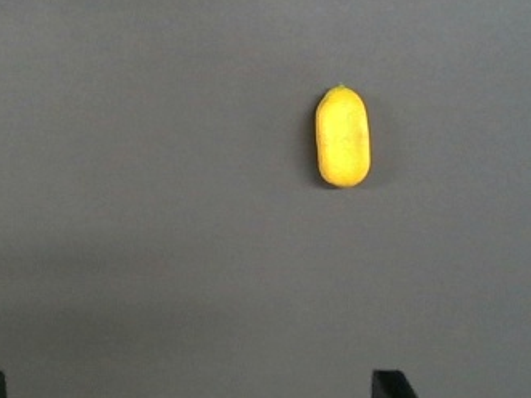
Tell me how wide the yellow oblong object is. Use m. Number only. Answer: 0.04
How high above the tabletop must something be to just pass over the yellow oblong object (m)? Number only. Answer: 0.04
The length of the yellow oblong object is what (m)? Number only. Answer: 0.09
